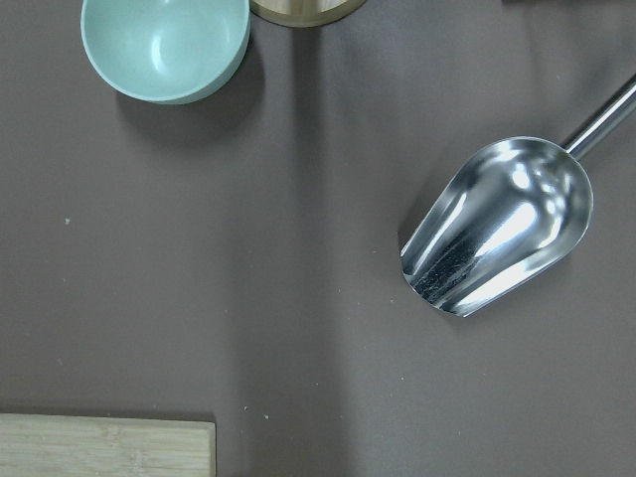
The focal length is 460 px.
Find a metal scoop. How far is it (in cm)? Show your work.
Location: (513, 213)
Opposite edges: (498, 142), (567, 252)
Size in pixels = sqrt((567 - 498)^2 + (252 - 142)^2) = 130 px
Physical size ≈ 9.4 cm
Distance from the camera = focal length * physical size / size in pixels = 460 * 9.4 / 130 = 33.3 cm
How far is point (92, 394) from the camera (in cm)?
40.3
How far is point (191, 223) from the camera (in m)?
0.399
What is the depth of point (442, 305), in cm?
36.1
